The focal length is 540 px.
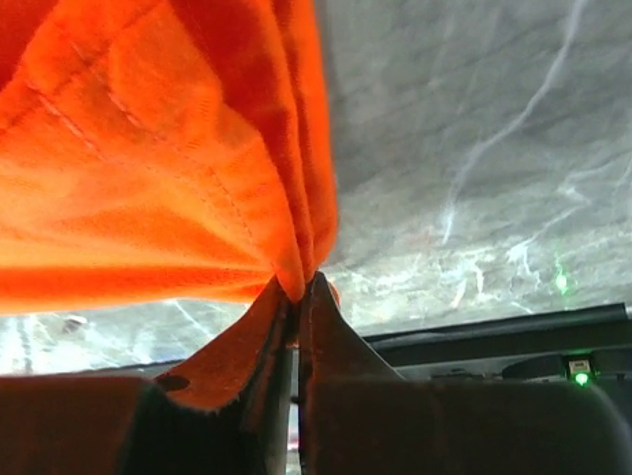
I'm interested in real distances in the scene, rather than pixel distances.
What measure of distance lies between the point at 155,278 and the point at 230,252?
3.1cm

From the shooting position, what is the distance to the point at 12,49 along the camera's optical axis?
3.11 inches

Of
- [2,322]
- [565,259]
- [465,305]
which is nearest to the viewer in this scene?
[565,259]

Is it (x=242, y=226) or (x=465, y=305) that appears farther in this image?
(x=465, y=305)

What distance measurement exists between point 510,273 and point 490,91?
0.287 feet

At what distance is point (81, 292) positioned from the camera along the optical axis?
0.160 metres

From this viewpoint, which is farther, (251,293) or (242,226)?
(251,293)

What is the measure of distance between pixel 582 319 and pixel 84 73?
0.196m

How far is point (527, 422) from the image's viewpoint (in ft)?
0.106

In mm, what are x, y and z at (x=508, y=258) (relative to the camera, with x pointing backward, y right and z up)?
(-153, 55, -6)

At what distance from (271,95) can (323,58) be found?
0.010 meters

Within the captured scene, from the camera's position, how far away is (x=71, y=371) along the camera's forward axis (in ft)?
1.008

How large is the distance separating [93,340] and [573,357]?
0.669ft

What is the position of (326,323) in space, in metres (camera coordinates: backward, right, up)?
(-0.104, 0.002, -0.016)

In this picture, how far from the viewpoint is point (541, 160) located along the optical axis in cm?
10.8

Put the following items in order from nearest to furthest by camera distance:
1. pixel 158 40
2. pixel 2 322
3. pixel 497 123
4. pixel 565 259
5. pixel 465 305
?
pixel 158 40 < pixel 497 123 < pixel 565 259 < pixel 465 305 < pixel 2 322

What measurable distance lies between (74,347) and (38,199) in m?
0.163

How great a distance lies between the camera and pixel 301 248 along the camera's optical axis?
0.423 feet

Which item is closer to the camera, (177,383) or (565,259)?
(177,383)

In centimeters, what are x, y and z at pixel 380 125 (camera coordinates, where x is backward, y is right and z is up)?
(-9.8, 1.2, 2.1)

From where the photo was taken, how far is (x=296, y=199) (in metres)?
0.111

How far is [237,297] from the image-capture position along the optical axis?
0.540ft

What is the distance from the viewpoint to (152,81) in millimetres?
81
